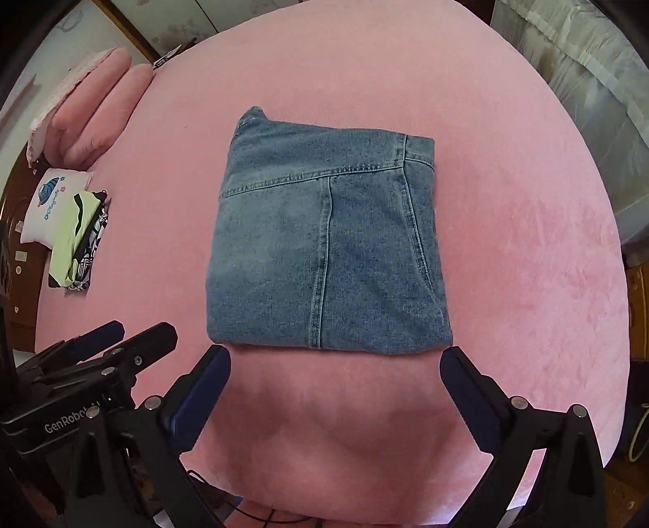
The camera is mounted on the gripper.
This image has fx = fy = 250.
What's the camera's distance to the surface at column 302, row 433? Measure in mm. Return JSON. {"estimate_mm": 267}
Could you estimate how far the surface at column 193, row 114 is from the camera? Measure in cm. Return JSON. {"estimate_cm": 52.8}
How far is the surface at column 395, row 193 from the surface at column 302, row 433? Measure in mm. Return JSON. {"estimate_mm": 322}
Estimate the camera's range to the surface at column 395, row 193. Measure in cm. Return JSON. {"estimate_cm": 28.5}
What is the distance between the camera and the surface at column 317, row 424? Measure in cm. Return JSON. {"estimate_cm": 26.6}
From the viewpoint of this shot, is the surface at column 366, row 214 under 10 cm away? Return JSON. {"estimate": false}
